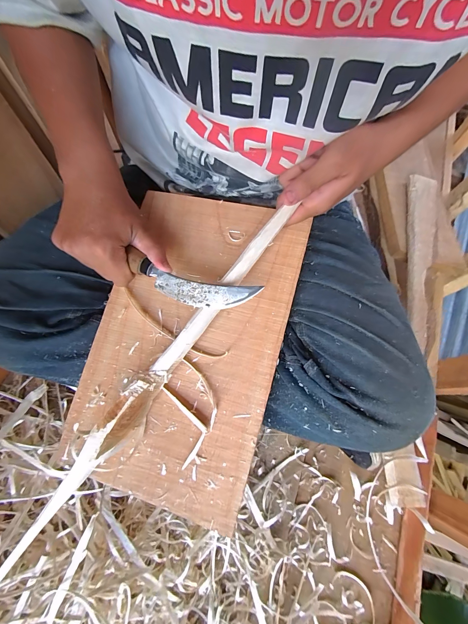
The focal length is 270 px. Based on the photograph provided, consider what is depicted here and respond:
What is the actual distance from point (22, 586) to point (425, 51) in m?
0.655

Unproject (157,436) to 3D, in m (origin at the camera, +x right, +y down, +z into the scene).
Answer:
(-0.078, 0.128, 0.274)

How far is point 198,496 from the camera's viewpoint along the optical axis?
25.6 centimetres

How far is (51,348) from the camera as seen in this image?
301mm

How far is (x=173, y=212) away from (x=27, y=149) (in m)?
0.246

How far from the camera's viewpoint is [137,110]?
335 millimetres

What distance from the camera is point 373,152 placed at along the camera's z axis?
243 millimetres

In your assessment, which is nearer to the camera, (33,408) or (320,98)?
(320,98)

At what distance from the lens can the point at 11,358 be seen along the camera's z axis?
29.1 cm

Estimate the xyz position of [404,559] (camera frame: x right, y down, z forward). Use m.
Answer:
(0.237, 0.343, 0.370)

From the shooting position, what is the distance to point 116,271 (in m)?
0.264

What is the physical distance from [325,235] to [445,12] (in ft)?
0.684

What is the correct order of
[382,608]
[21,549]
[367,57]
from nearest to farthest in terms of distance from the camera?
[367,57], [21,549], [382,608]

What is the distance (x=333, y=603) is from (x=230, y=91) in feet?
2.010

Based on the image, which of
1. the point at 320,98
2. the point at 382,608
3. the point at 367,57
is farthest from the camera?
the point at 382,608

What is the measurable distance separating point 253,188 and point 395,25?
0.545 feet

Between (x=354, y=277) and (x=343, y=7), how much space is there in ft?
0.704

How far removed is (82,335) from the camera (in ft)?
0.997

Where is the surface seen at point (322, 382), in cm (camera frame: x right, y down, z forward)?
(8.3, 6.6, 25.1)

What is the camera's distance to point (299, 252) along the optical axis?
0.946 feet

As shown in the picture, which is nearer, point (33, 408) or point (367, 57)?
point (367, 57)

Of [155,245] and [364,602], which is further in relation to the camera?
[364,602]

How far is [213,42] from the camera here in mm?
193
